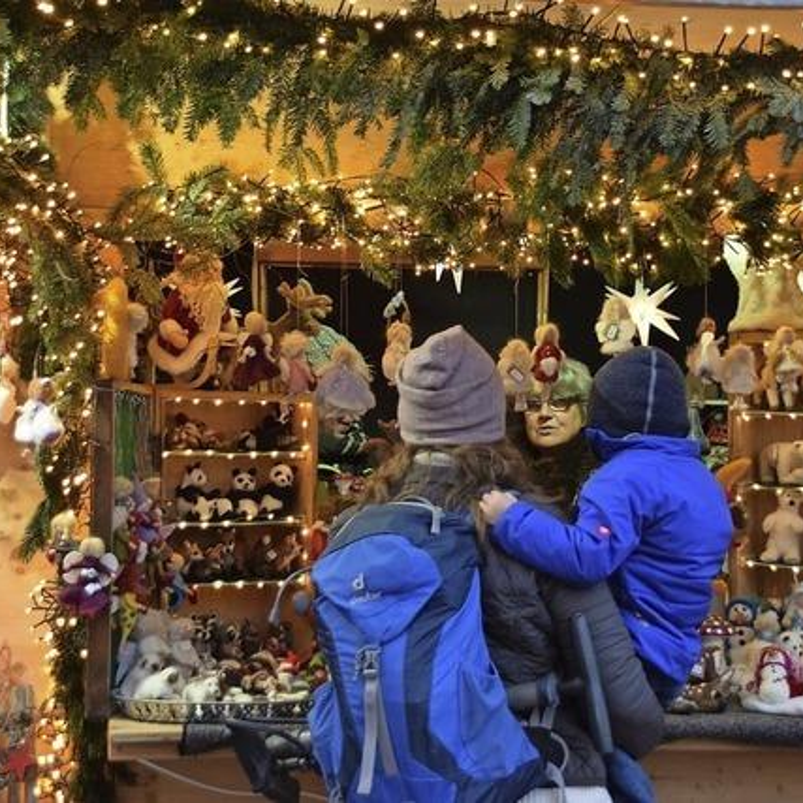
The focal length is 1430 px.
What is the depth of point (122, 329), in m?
4.430
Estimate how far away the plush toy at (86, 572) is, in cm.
412.9
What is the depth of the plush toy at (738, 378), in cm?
531.2
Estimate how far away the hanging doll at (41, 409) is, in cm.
423.4
